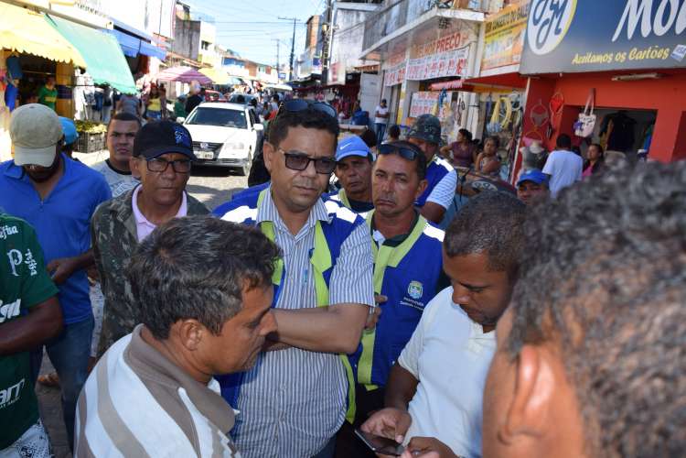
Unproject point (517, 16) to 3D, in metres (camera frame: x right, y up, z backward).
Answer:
(3.59, 4.36, -11.27)

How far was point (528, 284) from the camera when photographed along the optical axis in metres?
0.84

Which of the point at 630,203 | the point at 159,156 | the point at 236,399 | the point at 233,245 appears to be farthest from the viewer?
the point at 159,156

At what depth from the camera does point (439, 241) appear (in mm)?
3129

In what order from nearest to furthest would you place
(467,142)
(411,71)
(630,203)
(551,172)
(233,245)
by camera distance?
1. (630,203)
2. (233,245)
3. (551,172)
4. (467,142)
5. (411,71)

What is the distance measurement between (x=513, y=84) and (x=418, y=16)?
6133 millimetres

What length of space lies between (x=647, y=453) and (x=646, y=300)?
18cm

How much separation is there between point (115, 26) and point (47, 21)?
771 cm

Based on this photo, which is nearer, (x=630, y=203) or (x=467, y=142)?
(x=630, y=203)

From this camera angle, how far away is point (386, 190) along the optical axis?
332cm

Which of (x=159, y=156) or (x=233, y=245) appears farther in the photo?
(x=159, y=156)

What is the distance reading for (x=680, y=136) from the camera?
7137 millimetres

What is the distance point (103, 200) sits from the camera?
3.61 m

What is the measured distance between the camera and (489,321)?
2.01 meters

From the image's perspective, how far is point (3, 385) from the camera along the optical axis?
7.11ft

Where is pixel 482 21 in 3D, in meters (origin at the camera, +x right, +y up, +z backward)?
(3.49, 5.19, -13.70)

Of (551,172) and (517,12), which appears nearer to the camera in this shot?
(551,172)

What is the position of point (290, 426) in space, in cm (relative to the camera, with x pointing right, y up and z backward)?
(-22, -81, -226)

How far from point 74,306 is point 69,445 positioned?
1068 mm

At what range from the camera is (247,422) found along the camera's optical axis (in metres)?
2.22

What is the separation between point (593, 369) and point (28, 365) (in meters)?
2.38

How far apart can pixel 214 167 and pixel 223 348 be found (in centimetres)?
1430

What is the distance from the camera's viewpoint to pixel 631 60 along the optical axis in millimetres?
7141
